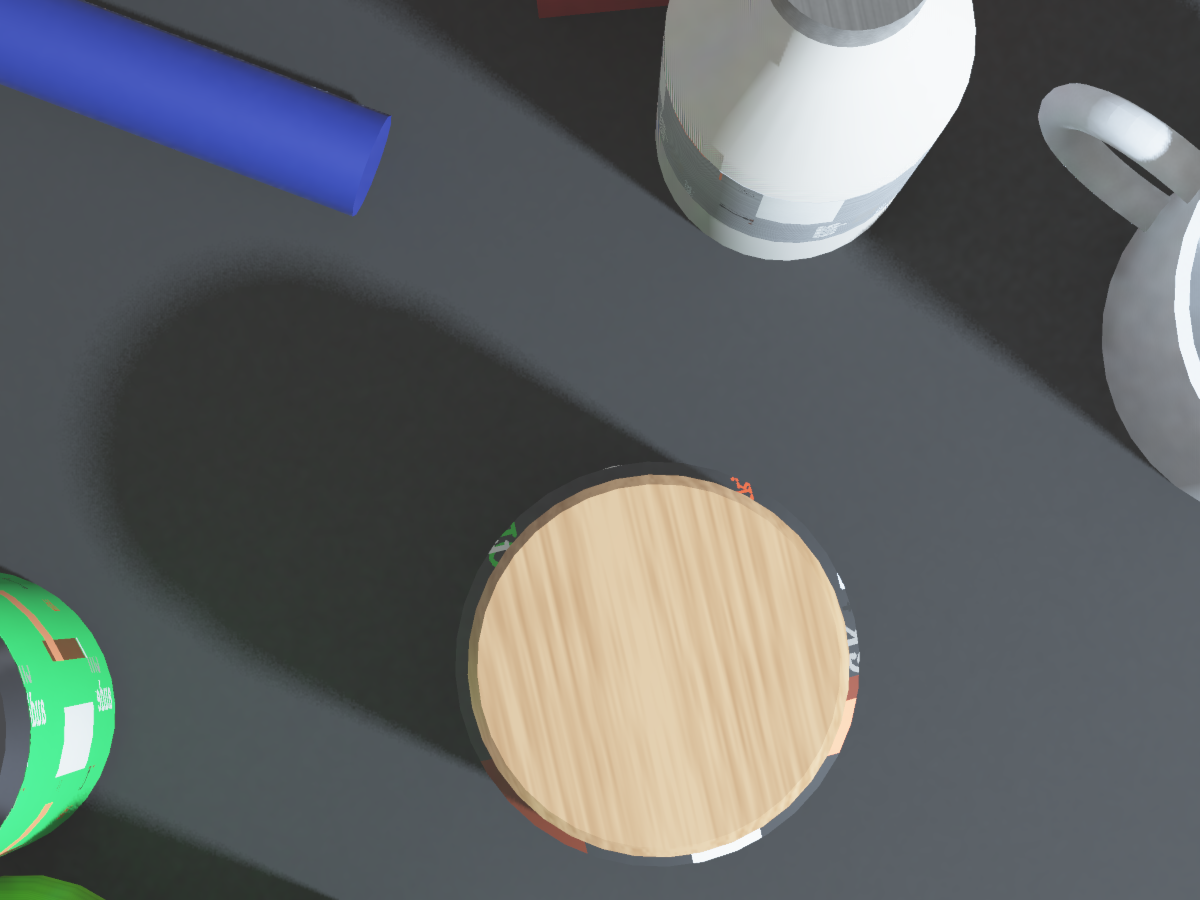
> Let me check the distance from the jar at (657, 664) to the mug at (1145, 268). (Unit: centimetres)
about 14.7 cm
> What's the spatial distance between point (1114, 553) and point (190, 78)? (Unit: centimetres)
about 24.0 cm
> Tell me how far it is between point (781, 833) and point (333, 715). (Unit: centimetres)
about 10.8 cm
